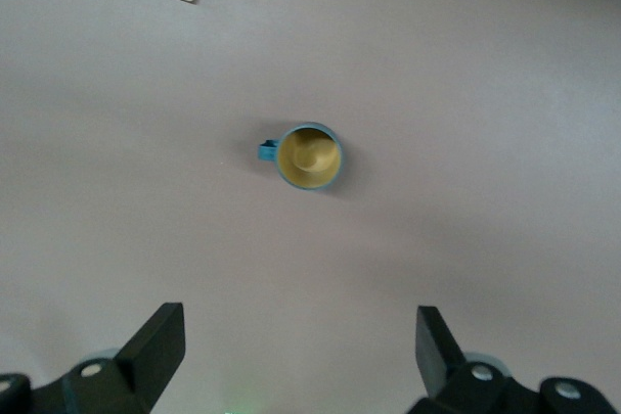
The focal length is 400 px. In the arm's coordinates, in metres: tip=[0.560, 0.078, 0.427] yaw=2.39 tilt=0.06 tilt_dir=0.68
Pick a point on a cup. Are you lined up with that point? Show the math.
Cup: pixel (308, 155)
Going straight down, the gripper lands at: (321, 160)
Offset right in the picture ≈ -0.019 m
Offset up in the picture ≈ 0.007 m
Picture right, in the arm's axes = (cos(yaw), sin(yaw)) = (cos(2.39), sin(2.39)) = (-0.731, 0.683)
Picture up, in the arm's axes = (-sin(yaw), cos(yaw)) = (-0.683, -0.731)
Move = offset right * picture right + offset up * picture up = -0.019 * (-0.731, 0.683) + 0.007 * (-0.683, -0.731) = (0.009, -0.018) m
Target = tip + move = (0.560, 0.078) + (0.009, -0.018) = (0.569, 0.060) m
Length of the move = sqrt(0.009^2 + (-0.018)^2) = 0.02012 m
Lined up (within 0.02 m)? 0.02012 >= 0.02, so no
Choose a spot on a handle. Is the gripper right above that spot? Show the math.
Handle: pixel (267, 152)
Going straight down, the gripper lands at: (321, 160)
Offset right in the picture ≈ -0.066 m
Offset up in the picture ≈ 0.023 m
Picture right, in the arm's axes = (cos(yaw), sin(yaw)) = (cos(2.39), sin(2.39)) = (-0.731, 0.683)
Picture up, in the arm's axes = (-sin(yaw), cos(yaw)) = (-0.683, -0.731)
Move = offset right * picture right + offset up * picture up = -0.066 * (-0.731, 0.683) + 0.023 * (-0.683, -0.731) = (0.033, -0.062) m
Target = tip + move = (0.560, 0.078) + (0.033, -0.062) = (0.593, 0.016) m
Length of the move = sqrt(0.033^2 + (-0.062)^2) = 0.070 m
Lined up (within 0.02 m)? 0.070 >= 0.02, so no
